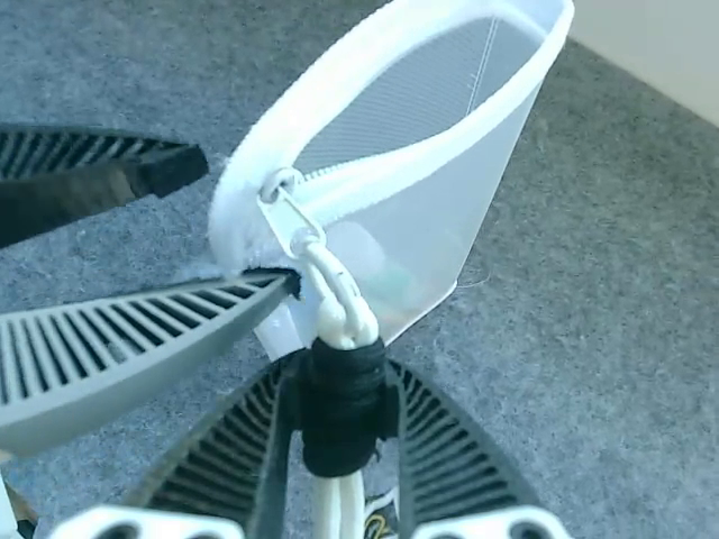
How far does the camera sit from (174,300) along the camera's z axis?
116 mm

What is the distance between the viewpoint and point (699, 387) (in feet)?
1.07

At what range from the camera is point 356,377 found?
10.4cm

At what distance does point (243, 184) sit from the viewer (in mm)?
127

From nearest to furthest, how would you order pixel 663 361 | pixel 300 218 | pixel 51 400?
pixel 51 400 < pixel 300 218 < pixel 663 361

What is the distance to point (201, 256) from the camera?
1.089 ft

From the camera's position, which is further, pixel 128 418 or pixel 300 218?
pixel 128 418

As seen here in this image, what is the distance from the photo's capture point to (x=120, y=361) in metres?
0.10

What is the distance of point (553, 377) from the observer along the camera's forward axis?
12.58 inches

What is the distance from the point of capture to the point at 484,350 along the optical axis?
1.057ft

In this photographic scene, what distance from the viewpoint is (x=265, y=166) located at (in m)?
0.13

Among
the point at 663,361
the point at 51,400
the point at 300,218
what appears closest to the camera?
the point at 51,400

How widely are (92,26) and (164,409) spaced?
1.011ft

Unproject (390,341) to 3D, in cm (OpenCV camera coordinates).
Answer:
(1.1, 4.5, 31.5)

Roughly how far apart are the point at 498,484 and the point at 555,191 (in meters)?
0.33

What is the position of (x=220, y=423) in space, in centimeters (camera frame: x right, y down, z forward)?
(-2.7, 2.8, 9.2)

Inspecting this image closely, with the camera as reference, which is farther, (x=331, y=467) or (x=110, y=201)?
(x=110, y=201)

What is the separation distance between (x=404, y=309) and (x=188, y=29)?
0.954ft

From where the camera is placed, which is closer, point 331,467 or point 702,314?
point 331,467

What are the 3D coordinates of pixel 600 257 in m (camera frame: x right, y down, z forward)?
(0.160, -0.009, 0.357)

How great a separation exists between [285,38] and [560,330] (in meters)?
0.31

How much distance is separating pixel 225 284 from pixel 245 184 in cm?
2.6

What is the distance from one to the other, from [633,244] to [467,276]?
12.6cm
